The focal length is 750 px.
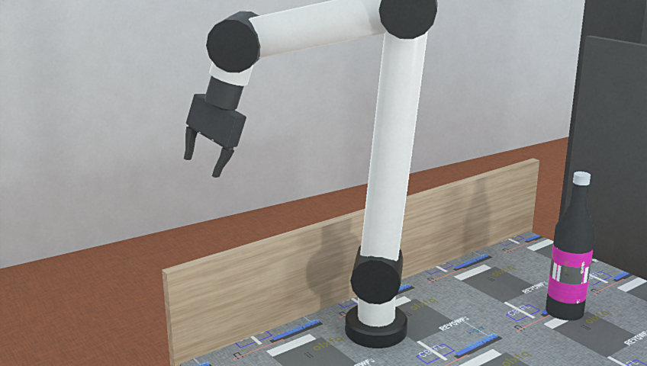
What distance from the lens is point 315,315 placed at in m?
1.543

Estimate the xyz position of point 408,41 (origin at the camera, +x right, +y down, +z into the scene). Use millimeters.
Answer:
(139, -232, 1237)

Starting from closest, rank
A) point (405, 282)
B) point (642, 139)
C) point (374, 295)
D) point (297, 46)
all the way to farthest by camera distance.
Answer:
point (297, 46) < point (374, 295) < point (405, 282) < point (642, 139)

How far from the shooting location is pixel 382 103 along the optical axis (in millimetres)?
1291

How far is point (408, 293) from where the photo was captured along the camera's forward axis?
5.330ft

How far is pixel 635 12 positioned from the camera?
6.980 feet

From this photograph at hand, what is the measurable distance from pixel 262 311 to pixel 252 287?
6.2cm

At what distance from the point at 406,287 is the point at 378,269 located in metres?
0.293

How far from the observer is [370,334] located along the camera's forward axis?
4.652ft

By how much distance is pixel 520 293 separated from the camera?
162.4cm

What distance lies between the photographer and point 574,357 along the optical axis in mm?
1402

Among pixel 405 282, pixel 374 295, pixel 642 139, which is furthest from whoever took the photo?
pixel 642 139

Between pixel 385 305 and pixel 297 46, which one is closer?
pixel 297 46

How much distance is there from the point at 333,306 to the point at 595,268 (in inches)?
24.71

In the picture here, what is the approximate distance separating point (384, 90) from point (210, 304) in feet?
1.654

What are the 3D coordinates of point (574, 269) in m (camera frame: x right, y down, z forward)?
(0.493, 0.170, 1.480)

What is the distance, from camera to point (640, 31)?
2129 mm

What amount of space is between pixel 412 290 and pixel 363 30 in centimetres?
63.5

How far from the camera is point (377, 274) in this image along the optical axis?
1.381m

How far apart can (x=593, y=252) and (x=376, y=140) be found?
0.940 metres

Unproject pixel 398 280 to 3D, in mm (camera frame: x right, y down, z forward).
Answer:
(137, 179, 1379)

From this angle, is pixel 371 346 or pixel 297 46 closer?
pixel 297 46
